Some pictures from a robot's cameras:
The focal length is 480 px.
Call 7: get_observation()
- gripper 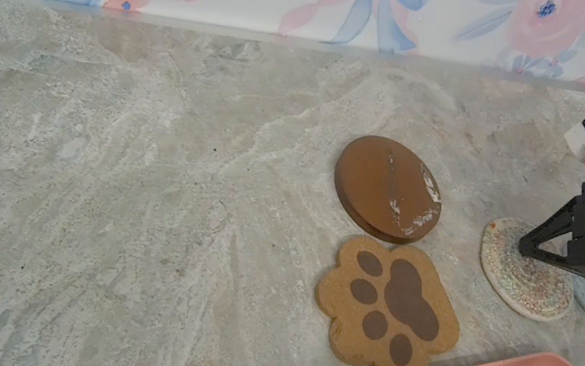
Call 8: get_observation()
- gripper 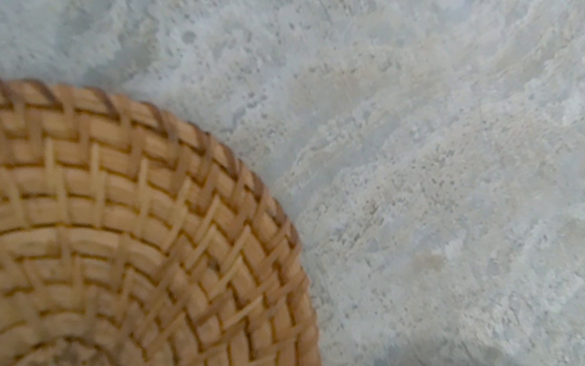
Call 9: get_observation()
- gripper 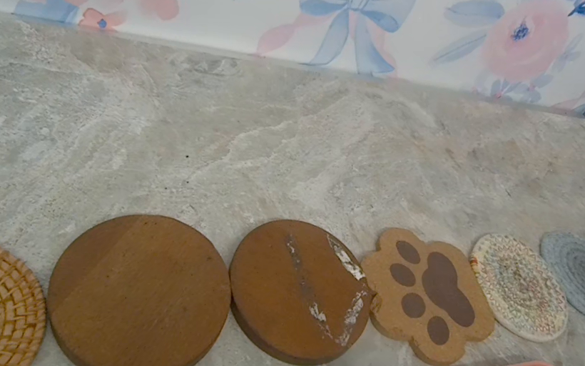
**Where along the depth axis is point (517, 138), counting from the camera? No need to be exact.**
About 601 millimetres

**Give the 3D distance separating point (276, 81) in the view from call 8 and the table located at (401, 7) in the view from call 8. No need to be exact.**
About 40 millimetres

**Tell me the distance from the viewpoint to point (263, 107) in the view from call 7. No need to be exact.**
About 453 millimetres

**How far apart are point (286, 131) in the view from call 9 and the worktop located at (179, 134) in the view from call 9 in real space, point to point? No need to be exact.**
About 101 millimetres

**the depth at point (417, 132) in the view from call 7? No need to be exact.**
About 505 millimetres

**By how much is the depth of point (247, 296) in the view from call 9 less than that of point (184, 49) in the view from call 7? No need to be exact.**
131 millimetres

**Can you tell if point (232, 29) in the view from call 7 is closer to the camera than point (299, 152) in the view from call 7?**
Nope

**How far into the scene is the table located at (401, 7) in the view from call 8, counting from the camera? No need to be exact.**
About 121 millimetres

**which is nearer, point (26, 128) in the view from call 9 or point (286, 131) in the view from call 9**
Point (26, 128) in the view from call 9

